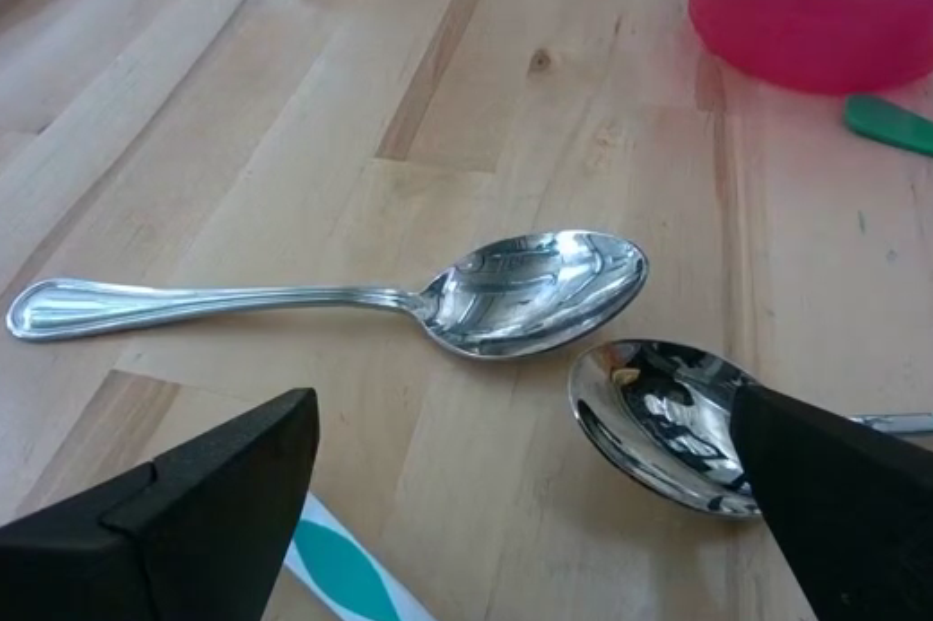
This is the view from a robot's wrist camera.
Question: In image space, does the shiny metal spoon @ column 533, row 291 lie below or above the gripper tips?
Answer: above

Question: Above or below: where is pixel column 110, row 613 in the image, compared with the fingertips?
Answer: below

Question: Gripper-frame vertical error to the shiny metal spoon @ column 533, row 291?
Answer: 0.008m up

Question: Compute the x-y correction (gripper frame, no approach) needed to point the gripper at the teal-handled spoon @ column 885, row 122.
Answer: 0.135m to the right, 0.048m up

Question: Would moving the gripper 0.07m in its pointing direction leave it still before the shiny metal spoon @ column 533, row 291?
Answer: no

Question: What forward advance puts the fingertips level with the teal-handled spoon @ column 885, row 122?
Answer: 0.118m

